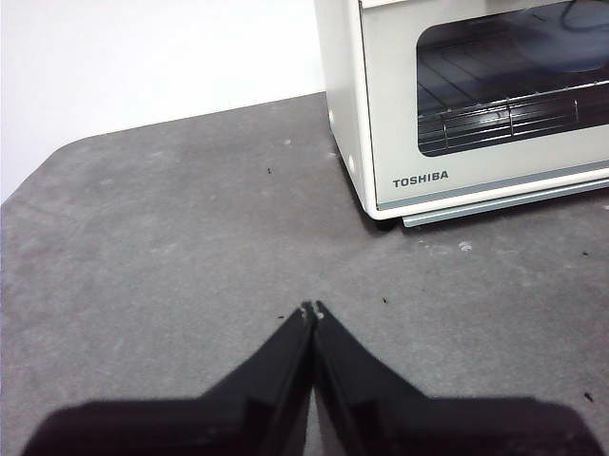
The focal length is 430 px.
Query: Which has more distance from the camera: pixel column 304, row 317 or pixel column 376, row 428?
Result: Pixel column 304, row 317 is more distant.
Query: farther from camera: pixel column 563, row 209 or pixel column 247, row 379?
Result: Pixel column 563, row 209 is farther.
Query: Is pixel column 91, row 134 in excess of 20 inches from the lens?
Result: Yes.
